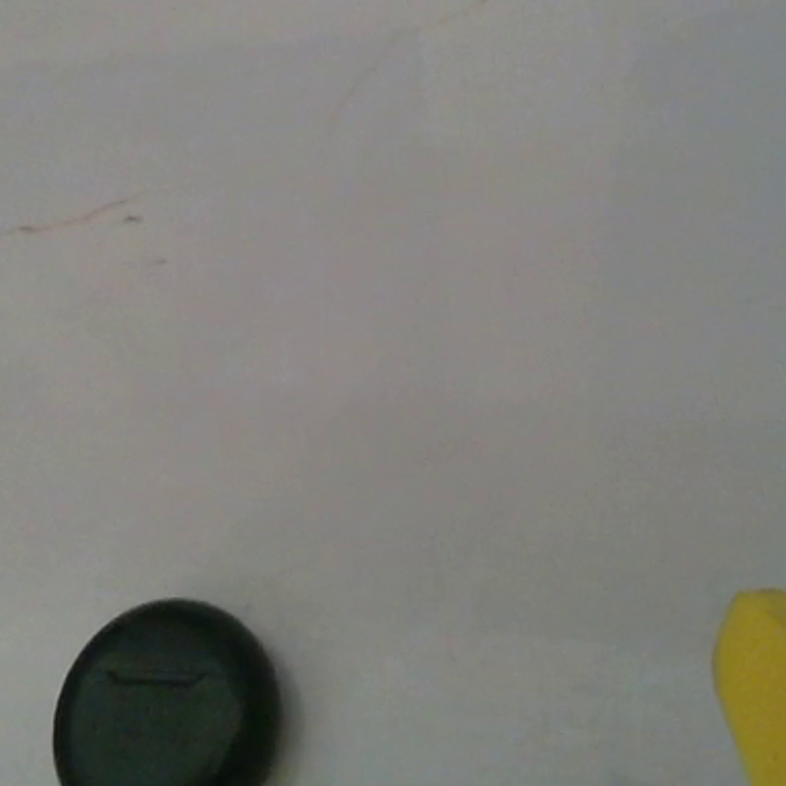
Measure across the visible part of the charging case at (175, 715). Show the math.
Real size ≈ 4.9 cm
Edge pixels: (54, 715), (278, 715)
Size in the image = 278 − 54 = 224 px
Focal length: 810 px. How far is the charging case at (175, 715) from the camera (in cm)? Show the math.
Depth = focal length × real size / size in the image = 810 × 4.9 / 224 = 17.7 cm
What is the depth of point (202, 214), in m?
0.269
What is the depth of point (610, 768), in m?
0.157
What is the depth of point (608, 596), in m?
0.175
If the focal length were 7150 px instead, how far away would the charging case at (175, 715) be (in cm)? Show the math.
Depth = focal length × real size / size in the image = 7150 × 4.9 / 224 = 156.4 cm
